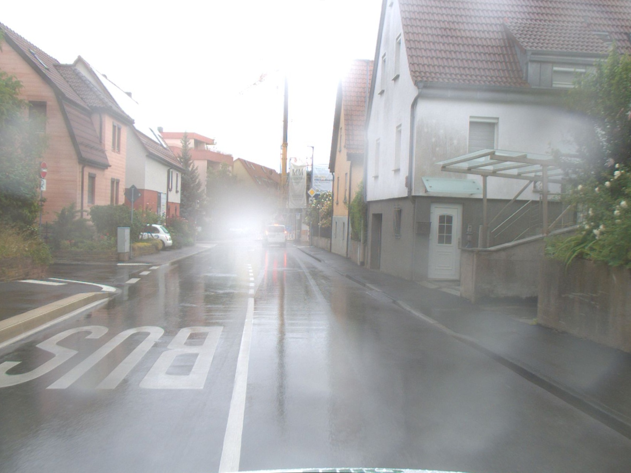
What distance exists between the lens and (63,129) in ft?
90.7

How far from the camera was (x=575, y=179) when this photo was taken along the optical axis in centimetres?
923

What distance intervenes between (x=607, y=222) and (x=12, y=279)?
12847mm

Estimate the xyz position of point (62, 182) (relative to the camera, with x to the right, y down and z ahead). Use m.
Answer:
(-10.97, -2.24, 27.69)

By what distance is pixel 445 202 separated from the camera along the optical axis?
18183mm

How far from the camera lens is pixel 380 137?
2332 cm

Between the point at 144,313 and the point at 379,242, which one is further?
the point at 144,313

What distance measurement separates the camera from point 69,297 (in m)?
11.9

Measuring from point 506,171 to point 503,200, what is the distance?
5.51 ft

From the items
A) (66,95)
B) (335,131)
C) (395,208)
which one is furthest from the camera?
(335,131)

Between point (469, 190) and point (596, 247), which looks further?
point (469, 190)

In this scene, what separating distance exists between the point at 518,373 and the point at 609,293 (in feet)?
6.30

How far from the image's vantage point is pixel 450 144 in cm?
1792

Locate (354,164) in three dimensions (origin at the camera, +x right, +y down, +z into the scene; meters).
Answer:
(1.96, -3.44, 31.90)

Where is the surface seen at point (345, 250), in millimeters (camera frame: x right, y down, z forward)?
(1592, 687, 33367)

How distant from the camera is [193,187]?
74.0m

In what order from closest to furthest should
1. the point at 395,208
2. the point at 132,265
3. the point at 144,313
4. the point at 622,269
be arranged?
1. the point at 622,269
2. the point at 395,208
3. the point at 132,265
4. the point at 144,313

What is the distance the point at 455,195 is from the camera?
18.0 m

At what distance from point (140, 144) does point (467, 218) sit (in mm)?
29160

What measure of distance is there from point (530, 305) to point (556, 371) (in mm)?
6369

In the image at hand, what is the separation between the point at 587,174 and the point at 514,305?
4001 millimetres

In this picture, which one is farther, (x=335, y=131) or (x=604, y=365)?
(x=335, y=131)

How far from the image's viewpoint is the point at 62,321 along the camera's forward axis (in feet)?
34.0
